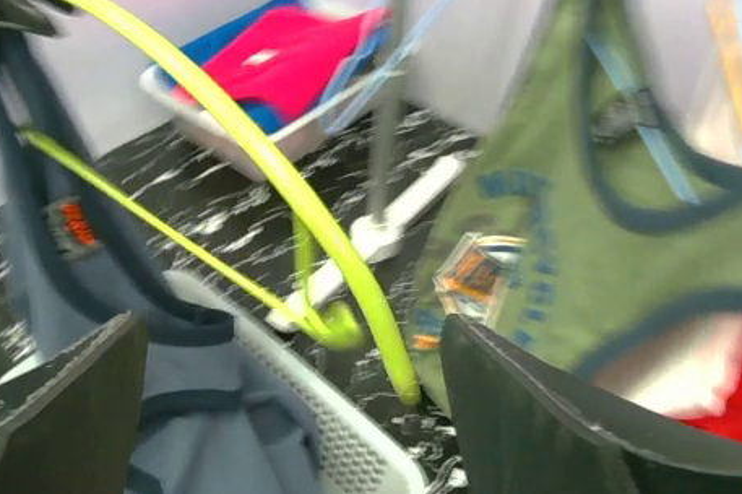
Operator: Suppose the image is cut in two down the middle and only the right piece is saved. Is the part of the green fabric at (x=619, y=262) in the saved piece? Answer in JSON.
Robot: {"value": "yes"}
Operator: If the green fabric at (x=619, y=262) were shoved to the right across the picture, would it head toward the edge or the middle? Answer in JSON.
Robot: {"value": "the edge"}
